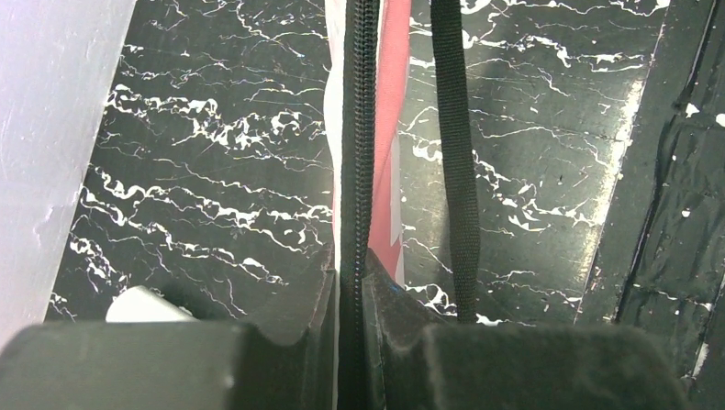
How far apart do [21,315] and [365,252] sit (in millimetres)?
718

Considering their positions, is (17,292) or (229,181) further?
(17,292)

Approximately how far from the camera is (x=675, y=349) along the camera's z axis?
360 millimetres

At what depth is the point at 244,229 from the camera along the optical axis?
0.511 m

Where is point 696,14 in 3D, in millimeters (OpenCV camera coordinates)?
(315, -180, 380)

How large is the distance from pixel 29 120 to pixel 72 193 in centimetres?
12.5

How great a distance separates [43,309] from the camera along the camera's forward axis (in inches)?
24.11

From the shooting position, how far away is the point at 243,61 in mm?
537

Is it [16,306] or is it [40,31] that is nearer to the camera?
[40,31]

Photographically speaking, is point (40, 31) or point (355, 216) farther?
point (40, 31)

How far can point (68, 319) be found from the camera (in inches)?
23.50

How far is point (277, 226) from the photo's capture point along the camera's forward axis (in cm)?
49.6

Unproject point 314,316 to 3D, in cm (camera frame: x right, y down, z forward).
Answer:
(-1.0, 2.3, 8.3)

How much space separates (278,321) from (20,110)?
0.644 meters

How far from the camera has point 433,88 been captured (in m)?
0.450

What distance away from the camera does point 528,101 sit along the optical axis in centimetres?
41.8

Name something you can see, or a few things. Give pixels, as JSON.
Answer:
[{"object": "strap", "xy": [456, 148]}]

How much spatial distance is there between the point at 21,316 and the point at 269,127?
19.18 inches
